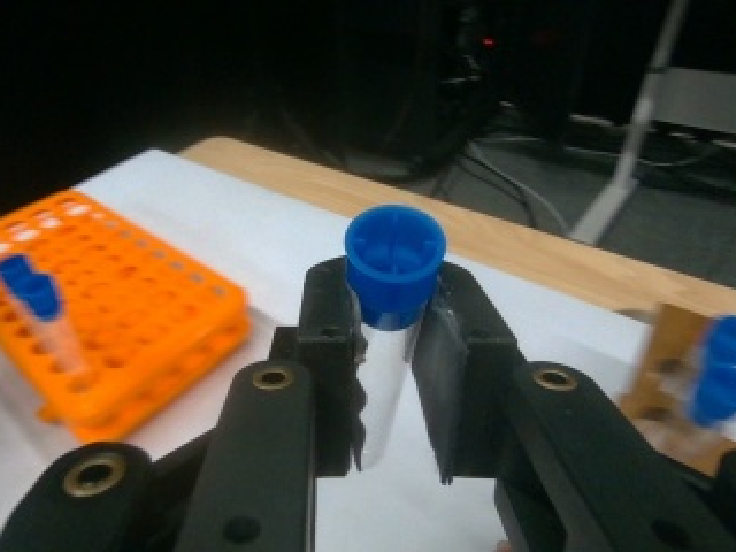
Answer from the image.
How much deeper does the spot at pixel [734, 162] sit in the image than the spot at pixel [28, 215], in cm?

The difference in camera distance, the spot at pixel [734, 162] minus the spot at pixel [28, 215], is 135 cm.

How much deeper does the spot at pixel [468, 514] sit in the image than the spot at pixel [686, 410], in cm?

The difference in camera distance, the spot at pixel [468, 514] minus the spot at pixel [686, 410], is 8 cm.

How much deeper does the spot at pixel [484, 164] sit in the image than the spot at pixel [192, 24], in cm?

The difference in camera distance, the spot at pixel [484, 164] minus the spot at pixel [192, 24], is 52 cm.

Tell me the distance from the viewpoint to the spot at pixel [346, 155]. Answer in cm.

From the lens, the spot at pixel [346, 155] is about 166 cm away.

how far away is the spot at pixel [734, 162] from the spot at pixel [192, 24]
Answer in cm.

Measured point to point, the spot at pixel [192, 24] and the spot at pixel [734, 162] are 178 cm apart.

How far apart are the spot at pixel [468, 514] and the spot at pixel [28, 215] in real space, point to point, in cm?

From the spot at pixel [468, 514] to the spot at pixel [28, 215] it is 40 cm.

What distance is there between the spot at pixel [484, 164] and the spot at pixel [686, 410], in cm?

distance from the spot at pixel [484, 164] to the spot at pixel [686, 410] is roughly 175 cm

